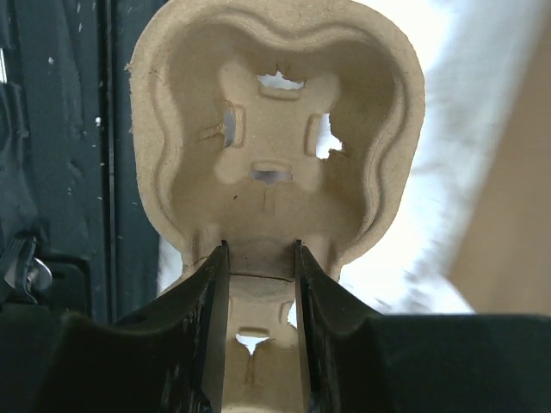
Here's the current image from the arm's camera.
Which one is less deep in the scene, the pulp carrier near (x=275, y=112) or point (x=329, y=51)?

point (x=329, y=51)

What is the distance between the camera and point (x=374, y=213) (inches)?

5.4 in

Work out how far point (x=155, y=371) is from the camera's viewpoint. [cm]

6.2 cm

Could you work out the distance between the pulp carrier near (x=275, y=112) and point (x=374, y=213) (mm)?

65 mm

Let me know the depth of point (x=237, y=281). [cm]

15.0 cm

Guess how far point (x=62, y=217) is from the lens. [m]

0.216 m

